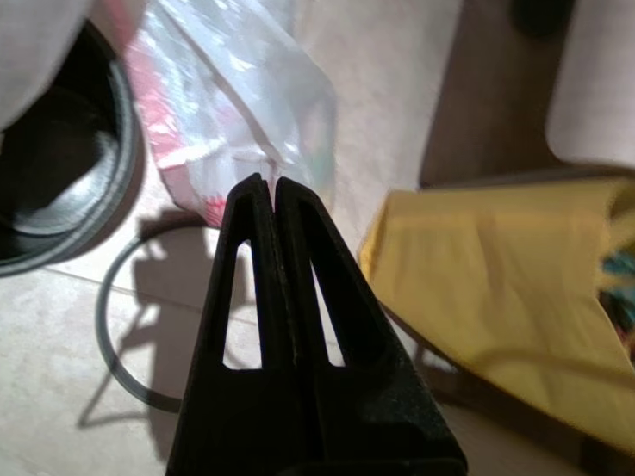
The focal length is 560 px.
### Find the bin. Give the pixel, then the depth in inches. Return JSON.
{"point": [23, 199], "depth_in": 26}

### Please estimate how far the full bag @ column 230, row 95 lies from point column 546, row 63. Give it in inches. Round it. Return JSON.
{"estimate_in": 21}

